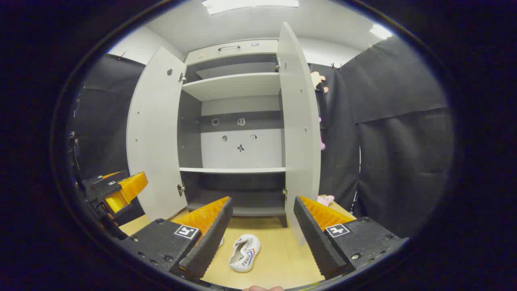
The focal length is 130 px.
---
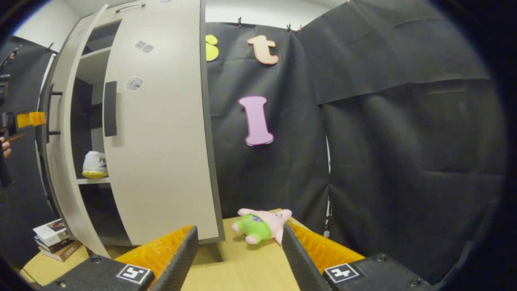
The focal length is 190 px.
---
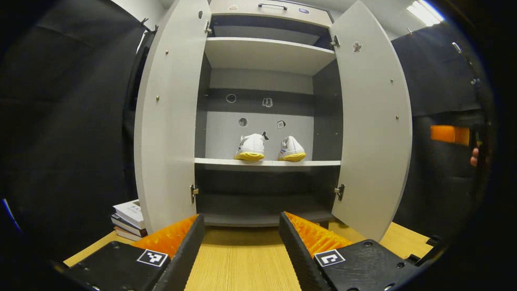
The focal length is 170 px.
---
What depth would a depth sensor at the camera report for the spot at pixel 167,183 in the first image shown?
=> It's 40.0 centimetres away.
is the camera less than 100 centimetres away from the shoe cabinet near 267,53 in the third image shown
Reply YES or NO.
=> YES.
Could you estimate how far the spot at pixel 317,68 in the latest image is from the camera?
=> The camera is 63.8 centimetres from the spot at pixel 317,68 in the latest image.
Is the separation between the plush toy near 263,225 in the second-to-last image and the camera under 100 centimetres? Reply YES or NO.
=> YES.
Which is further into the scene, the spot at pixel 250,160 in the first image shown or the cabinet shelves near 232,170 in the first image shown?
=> Probably the spot at pixel 250,160 in the first image shown.
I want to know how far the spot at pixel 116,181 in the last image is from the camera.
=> Maybe 73.3 centimetres.
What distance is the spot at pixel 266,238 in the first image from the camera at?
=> It's roughly 40.2 centimetres from the lens.
